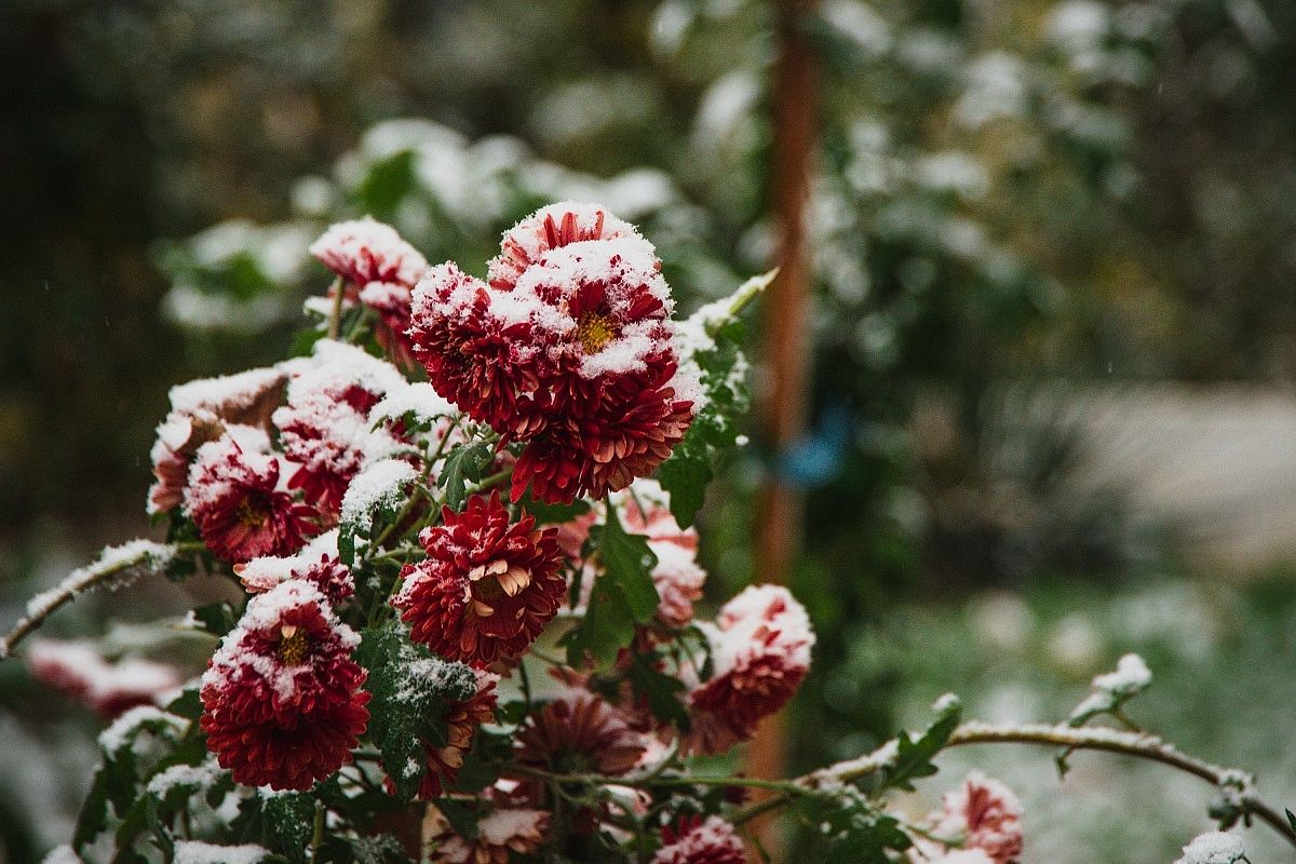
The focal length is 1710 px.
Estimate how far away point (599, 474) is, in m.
0.484
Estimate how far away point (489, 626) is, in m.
0.488
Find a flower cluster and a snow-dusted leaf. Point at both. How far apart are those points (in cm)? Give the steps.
Flower cluster: pixel (563, 352), depth ≈ 47.6 cm
Snow-dusted leaf: pixel (408, 700), depth ≈ 50.5 cm
Gap in the image plane ≈ 11.1 cm
Depth gap = 50.5 - 47.6 = 2.9 cm
Straight-line distance = sqrt(gap in the image plane^2 + depth gap^2) = sqrt(11.1^2 + 2.9^2) = 11.5 cm
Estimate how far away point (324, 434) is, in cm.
54.6
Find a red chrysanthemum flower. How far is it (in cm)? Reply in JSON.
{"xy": [285, 690], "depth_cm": 47.9}
